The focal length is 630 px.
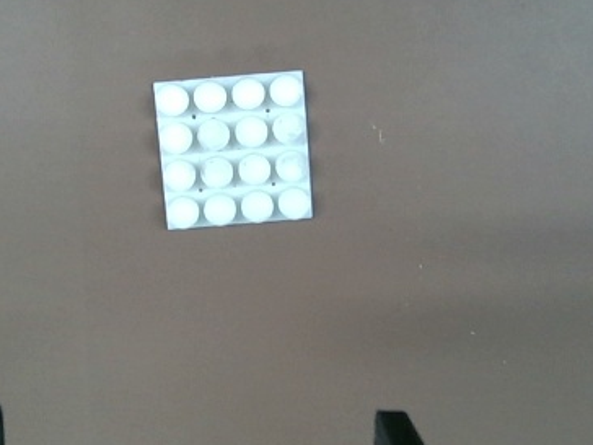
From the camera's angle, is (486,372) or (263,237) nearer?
(263,237)

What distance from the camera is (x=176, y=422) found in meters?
0.578

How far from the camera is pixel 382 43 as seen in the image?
1.769ft

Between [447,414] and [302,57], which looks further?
[447,414]

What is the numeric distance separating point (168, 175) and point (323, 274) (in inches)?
6.39

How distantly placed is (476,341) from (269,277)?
0.196 meters

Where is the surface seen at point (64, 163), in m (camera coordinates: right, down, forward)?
(-0.202, -0.051, 0.530)

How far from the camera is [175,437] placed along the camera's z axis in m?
0.579

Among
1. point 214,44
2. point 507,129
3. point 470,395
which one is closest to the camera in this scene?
point 214,44

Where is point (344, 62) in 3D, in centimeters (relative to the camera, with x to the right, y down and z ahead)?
(4.0, -13.7, 53.9)

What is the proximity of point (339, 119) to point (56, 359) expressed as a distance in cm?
33.2

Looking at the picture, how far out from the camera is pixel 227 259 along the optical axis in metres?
0.559

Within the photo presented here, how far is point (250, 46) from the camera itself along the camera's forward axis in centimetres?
52.9

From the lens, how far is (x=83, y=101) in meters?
0.523

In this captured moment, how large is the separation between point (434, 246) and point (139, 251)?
0.261m

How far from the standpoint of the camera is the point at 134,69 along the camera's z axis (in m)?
0.523

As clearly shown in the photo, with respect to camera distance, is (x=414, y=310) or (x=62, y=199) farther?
(x=414, y=310)

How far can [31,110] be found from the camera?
520mm

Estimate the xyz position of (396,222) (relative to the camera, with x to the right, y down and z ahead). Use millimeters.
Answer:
(87, -1, 567)

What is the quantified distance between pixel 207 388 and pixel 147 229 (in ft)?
0.512

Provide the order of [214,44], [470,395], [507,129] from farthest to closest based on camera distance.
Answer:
1. [470,395]
2. [507,129]
3. [214,44]

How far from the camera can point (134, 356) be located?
0.564m

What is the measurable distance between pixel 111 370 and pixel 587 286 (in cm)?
43.5
